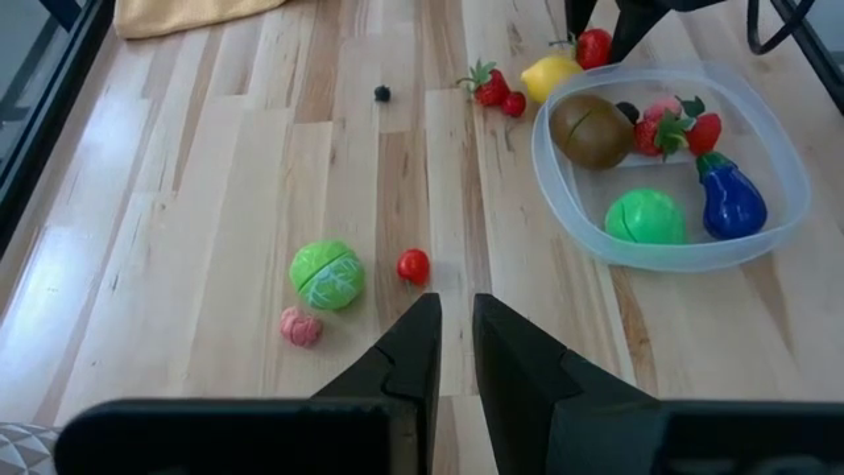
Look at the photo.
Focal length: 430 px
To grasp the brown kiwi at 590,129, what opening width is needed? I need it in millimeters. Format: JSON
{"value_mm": 62}
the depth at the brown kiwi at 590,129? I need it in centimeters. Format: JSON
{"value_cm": 33.1}
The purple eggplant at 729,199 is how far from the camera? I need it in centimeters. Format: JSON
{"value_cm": 30.2}
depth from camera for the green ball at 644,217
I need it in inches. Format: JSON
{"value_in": 11.5}
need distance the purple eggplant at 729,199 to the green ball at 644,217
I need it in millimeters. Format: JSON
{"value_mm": 69}
